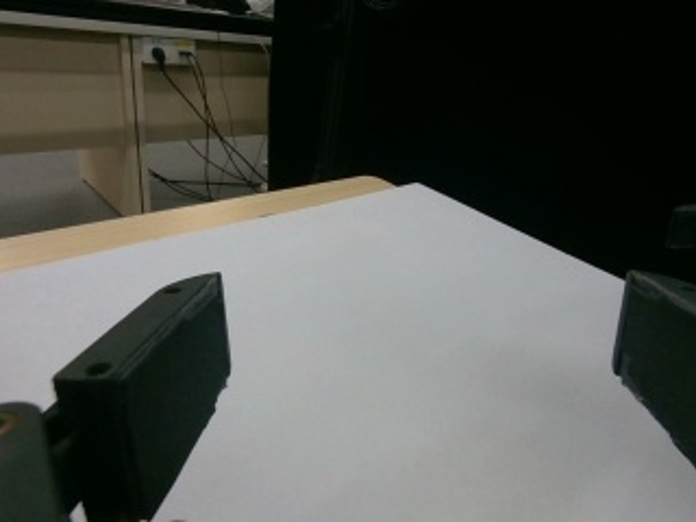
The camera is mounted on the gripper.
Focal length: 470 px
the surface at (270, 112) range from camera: 166.3 cm
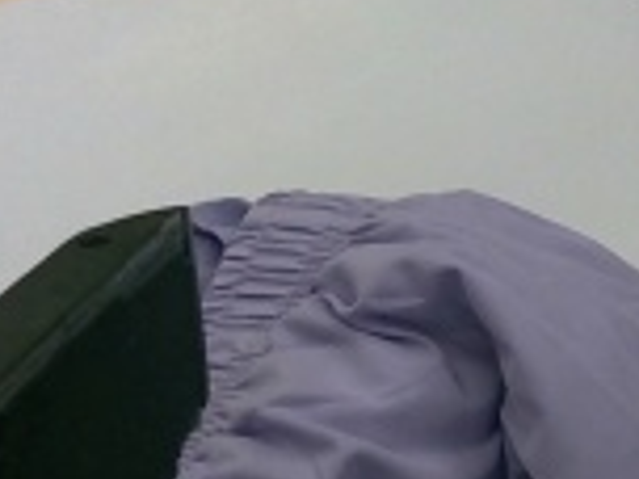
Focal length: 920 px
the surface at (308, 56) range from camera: 43.4 cm
